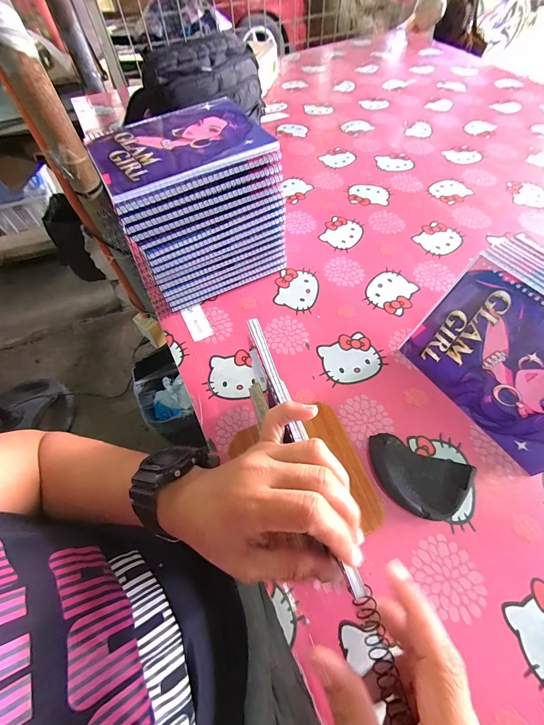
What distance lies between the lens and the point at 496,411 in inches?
12.97

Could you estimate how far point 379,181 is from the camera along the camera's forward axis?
606 millimetres

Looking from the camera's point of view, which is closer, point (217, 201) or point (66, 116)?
point (217, 201)

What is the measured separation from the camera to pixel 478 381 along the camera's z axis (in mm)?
335

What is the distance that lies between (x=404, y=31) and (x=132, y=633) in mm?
1844

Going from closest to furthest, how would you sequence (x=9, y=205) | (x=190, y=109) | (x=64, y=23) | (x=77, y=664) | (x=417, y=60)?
(x=77, y=664)
(x=190, y=109)
(x=64, y=23)
(x=417, y=60)
(x=9, y=205)

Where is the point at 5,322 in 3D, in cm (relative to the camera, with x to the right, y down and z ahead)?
(-139.9, -20.9, 152.9)

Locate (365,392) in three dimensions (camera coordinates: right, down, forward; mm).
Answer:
(121, 39, 374)

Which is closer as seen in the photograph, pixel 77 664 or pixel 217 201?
pixel 77 664

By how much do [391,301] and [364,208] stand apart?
236mm

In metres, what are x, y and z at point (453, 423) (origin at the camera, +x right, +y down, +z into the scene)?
(0.219, 0.073, 0.351)

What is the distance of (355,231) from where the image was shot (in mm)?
533

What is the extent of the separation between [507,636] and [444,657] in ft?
0.73

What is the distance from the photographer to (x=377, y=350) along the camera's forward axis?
0.41 metres

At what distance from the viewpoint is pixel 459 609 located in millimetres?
267

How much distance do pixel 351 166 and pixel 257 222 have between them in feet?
1.29

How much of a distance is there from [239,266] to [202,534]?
1.196 ft

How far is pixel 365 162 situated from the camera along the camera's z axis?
2.123 feet

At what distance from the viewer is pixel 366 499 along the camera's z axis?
0.31 m

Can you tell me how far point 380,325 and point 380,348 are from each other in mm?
40

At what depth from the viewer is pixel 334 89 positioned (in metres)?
0.88

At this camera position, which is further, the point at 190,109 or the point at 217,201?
the point at 190,109

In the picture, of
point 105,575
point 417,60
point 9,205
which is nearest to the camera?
point 105,575
